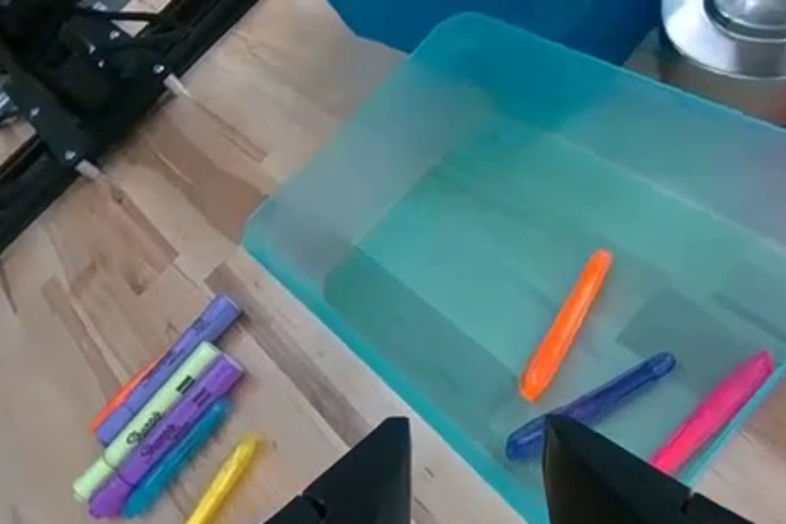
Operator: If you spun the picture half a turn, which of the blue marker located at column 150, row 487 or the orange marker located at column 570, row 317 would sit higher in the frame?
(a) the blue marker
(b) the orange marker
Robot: (a)
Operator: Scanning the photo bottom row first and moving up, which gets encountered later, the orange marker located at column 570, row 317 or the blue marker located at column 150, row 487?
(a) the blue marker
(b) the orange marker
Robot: (b)
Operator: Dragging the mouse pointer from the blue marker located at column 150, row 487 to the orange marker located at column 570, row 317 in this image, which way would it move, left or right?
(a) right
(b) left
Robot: (a)
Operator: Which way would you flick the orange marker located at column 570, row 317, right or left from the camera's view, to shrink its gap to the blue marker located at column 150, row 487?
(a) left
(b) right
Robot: (a)
